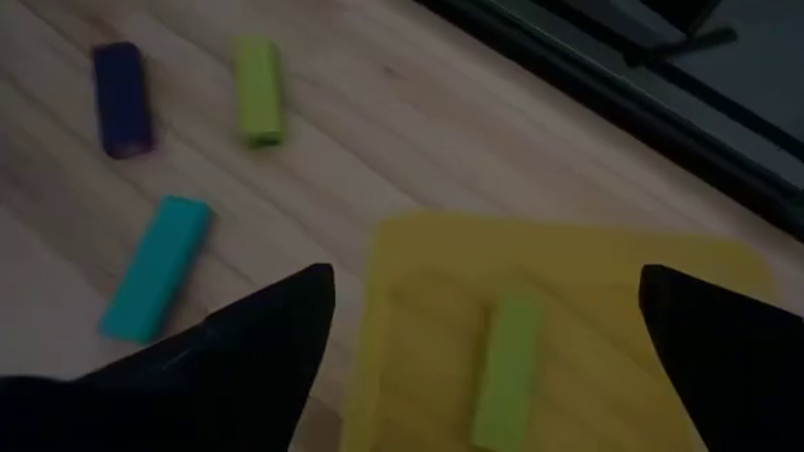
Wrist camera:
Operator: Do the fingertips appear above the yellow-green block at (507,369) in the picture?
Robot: Yes.
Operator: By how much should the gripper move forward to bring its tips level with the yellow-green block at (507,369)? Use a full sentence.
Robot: The gripper's remaining advance to be level with the yellow-green block at (507,369) is 8.7 centimetres.
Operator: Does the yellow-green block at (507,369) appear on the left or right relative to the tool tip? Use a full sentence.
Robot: With respect to the fingers, the yellow-green block at (507,369) is located on the right.
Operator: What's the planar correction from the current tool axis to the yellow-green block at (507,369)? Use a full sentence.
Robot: Aligning the claw with the yellow-green block at (507,369) in the gripper frame takes 1.9 centimetres right and 10.3 centimetres down.
